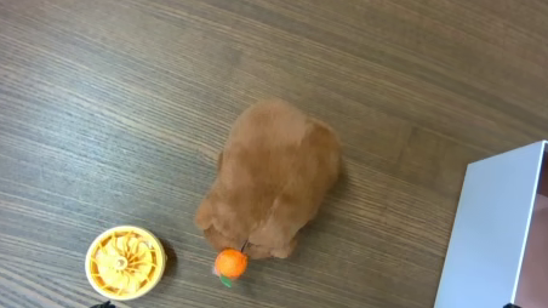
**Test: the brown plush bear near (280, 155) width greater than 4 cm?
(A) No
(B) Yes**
(B) Yes

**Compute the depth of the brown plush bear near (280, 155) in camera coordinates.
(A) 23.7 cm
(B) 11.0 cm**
(A) 23.7 cm

